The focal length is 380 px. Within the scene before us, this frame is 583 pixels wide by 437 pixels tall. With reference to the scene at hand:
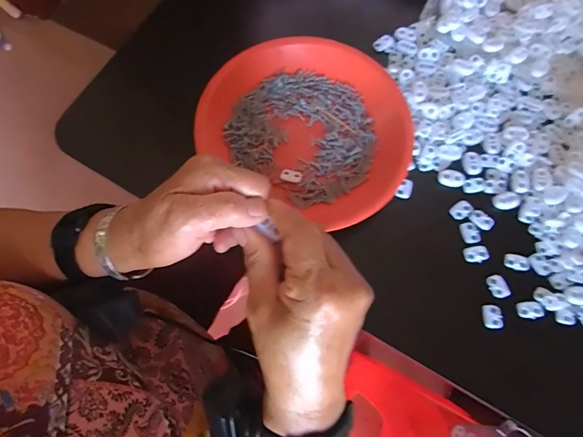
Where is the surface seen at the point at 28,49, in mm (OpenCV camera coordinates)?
(-902, -582, 1273)

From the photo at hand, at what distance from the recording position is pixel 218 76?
364 mm

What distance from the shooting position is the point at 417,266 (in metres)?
0.615

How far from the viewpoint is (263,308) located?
0.235 meters

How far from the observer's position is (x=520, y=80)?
40.3 centimetres

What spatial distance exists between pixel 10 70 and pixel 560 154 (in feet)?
5.119

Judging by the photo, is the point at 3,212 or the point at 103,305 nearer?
the point at 103,305

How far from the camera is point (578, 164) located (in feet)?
1.206

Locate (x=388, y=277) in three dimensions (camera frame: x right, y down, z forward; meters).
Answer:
(0.157, 0.096, 0.635)

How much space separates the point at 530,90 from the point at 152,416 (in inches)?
17.68

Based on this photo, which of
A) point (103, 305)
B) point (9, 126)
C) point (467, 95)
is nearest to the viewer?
point (103, 305)

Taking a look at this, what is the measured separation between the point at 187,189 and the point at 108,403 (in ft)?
0.463

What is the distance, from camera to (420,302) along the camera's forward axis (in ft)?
1.954

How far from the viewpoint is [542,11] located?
40.7 centimetres

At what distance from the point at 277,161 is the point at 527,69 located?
10.68 inches

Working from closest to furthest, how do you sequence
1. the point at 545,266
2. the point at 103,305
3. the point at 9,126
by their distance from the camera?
the point at 103,305 < the point at 545,266 < the point at 9,126

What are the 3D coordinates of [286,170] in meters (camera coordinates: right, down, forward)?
(-0.005, -0.045, 0.362)

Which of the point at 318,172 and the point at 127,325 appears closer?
the point at 127,325

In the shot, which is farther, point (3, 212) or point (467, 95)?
point (467, 95)

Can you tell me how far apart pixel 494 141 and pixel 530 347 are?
0.877 ft

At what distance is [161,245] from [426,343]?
461 millimetres

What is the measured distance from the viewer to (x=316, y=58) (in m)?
0.386

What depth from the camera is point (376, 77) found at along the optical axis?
37.9 centimetres
